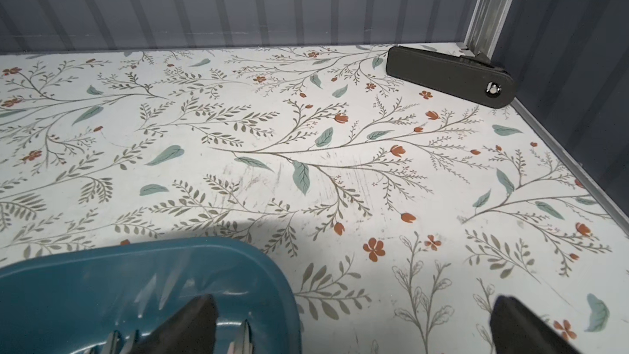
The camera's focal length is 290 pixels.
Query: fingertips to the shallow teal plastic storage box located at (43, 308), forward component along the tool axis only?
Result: About 2.8 cm
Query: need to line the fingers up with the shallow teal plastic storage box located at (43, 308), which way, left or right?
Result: Left
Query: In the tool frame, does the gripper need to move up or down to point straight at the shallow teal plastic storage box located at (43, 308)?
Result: Down
